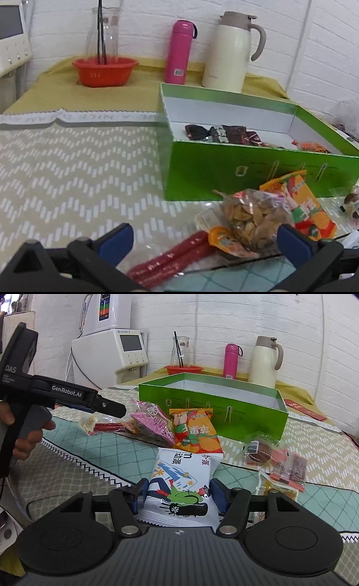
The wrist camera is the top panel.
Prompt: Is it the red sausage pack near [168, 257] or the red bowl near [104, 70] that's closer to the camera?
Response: Pretty sure it's the red sausage pack.

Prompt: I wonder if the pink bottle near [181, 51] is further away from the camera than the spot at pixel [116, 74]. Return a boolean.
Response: True

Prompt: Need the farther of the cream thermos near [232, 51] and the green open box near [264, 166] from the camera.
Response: The cream thermos is further.

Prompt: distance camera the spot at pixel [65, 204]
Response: I'd estimate 21.5 centimetres.

